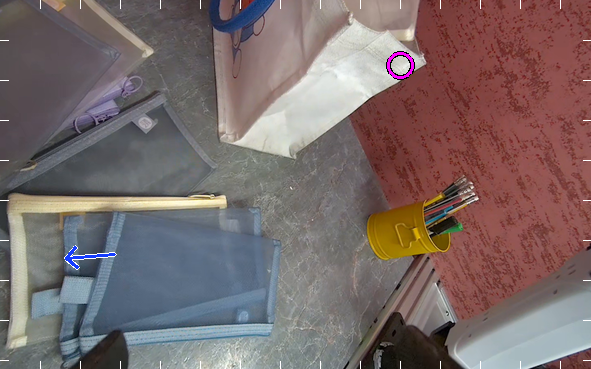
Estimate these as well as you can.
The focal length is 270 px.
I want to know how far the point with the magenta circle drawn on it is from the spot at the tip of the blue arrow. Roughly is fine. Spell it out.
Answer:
Thirty-nine centimetres.
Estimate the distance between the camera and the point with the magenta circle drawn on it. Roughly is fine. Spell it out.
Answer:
Thirty-four centimetres.
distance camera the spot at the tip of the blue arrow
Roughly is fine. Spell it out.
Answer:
Twenty-two centimetres.
